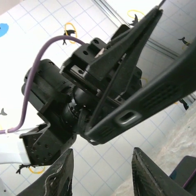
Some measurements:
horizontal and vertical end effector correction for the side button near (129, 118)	right 0.9 cm and up 4.1 cm
